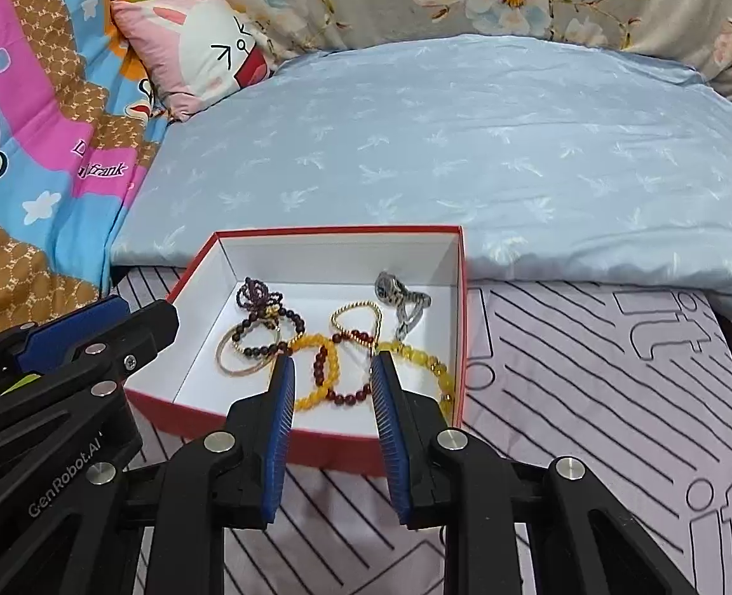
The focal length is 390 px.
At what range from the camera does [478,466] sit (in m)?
0.07

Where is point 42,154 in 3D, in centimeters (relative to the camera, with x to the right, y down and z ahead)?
(-49.6, -21.4, 42.5)

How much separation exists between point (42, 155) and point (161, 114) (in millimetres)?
347

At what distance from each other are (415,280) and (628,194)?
26.8 centimetres

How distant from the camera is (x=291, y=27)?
0.86 metres

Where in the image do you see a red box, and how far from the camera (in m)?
(341,232), 0.327 m

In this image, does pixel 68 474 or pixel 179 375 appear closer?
pixel 68 474

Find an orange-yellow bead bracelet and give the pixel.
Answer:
(312, 342)

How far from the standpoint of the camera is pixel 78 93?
504 mm

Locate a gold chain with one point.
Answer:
(357, 313)

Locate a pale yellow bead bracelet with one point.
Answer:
[424,355]

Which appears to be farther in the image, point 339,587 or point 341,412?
point 341,412

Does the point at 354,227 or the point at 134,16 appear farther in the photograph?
the point at 134,16

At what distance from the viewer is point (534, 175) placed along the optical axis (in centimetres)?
40.1

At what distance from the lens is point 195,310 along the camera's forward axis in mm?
324

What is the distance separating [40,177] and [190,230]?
298mm

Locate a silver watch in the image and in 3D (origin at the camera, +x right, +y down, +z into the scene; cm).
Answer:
(392, 288), at (2.2, -0.8, 33.3)

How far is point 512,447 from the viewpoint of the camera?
23.4 cm

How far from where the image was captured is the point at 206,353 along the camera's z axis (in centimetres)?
32.7

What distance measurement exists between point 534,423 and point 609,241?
0.602 ft

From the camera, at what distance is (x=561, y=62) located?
698 millimetres

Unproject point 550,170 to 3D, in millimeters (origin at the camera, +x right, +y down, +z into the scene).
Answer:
(217, -142, 404)
